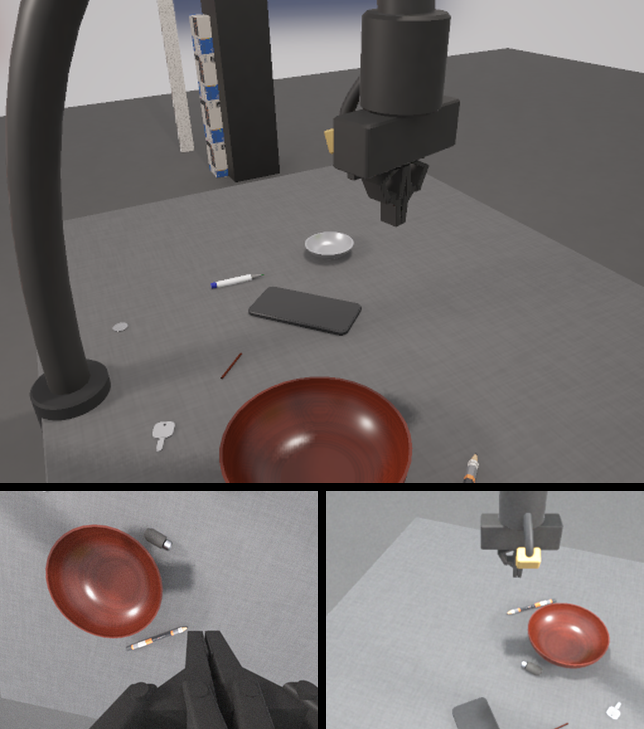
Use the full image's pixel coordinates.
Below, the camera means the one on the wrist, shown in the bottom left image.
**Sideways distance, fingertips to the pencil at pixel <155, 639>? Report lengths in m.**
Probably 0.059 m left.

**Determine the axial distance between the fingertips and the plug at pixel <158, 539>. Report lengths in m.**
Roughly 0.218 m ahead of the tips.

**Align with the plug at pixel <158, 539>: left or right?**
Hmm, left.

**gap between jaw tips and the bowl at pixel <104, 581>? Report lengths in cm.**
Approximately 28.3 cm.

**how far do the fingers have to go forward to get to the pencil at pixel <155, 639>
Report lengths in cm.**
Roughly 22.6 cm ahead of the tips.

